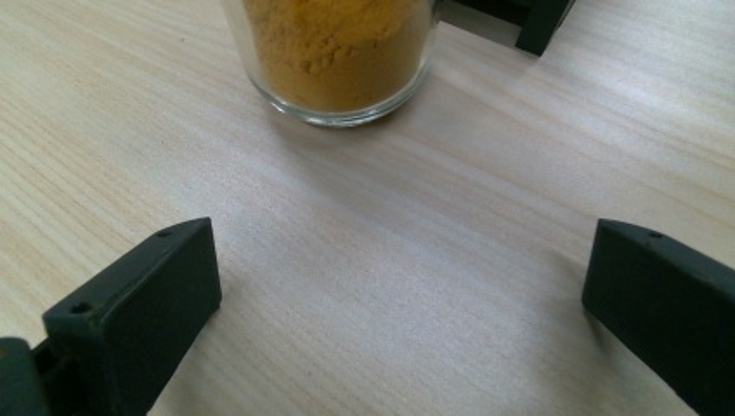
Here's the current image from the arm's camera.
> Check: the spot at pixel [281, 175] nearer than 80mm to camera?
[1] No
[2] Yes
1
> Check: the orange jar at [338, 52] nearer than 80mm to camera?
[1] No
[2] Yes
1
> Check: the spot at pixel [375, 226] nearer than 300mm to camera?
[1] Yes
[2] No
1
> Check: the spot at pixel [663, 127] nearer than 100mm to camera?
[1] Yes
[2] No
2
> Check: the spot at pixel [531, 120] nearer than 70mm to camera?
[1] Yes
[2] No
2
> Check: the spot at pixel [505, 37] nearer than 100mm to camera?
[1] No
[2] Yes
1
